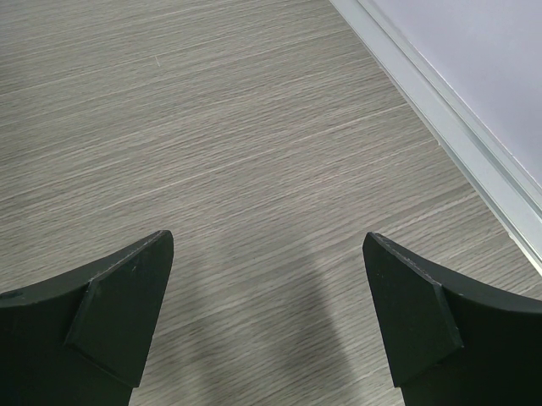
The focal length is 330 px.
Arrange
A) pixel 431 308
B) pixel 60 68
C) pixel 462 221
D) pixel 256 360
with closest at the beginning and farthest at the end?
pixel 431 308 → pixel 256 360 → pixel 462 221 → pixel 60 68

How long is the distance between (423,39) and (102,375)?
374 mm

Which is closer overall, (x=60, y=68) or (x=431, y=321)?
(x=431, y=321)

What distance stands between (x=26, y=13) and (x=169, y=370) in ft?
1.064

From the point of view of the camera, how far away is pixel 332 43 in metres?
0.293

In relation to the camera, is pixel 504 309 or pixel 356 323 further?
pixel 356 323

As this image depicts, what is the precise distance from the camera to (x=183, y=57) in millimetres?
275

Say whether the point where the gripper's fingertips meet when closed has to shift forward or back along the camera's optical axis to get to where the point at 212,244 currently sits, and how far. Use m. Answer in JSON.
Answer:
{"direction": "forward", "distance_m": 0.055}

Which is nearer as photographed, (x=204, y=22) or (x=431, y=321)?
(x=431, y=321)

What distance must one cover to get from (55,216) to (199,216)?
0.090 m

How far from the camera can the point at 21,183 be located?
21.7 centimetres

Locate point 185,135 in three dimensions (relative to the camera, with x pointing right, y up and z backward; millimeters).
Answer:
(-62, 48, -239)

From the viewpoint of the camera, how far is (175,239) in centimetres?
20.5

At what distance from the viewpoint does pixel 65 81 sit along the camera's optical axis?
0.843ft

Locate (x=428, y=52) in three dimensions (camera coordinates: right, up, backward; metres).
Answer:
(0.154, 0.149, -0.324)

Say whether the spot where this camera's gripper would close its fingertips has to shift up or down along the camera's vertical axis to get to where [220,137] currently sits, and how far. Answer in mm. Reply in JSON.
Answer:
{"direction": "up", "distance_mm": 65}

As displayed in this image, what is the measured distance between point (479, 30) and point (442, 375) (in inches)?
12.19

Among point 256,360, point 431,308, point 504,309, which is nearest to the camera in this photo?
point 504,309

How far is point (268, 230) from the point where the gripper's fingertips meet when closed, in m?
0.061

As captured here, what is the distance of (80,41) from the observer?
0.913ft

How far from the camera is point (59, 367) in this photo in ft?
0.238

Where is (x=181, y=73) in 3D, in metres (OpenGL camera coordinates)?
(-0.073, 0.105, -0.267)

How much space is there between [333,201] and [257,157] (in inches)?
2.40

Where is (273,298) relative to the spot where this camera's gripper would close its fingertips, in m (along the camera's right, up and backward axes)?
(0.004, -0.037, -0.043)

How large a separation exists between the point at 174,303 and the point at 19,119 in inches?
7.15

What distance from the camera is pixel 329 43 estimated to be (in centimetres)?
29.3

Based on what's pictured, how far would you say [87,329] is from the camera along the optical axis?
0.082 m
